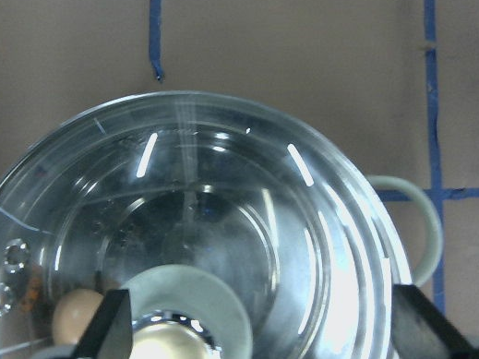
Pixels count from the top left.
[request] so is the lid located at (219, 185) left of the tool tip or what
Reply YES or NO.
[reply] YES.
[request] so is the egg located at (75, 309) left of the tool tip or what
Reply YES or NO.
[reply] YES.
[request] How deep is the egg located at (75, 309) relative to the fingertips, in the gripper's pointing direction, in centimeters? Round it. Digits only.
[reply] 12
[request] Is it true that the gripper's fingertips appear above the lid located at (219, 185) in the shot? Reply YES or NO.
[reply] NO.
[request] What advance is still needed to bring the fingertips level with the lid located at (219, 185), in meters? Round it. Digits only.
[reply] 0.16
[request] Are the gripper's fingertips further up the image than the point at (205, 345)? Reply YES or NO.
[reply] YES.
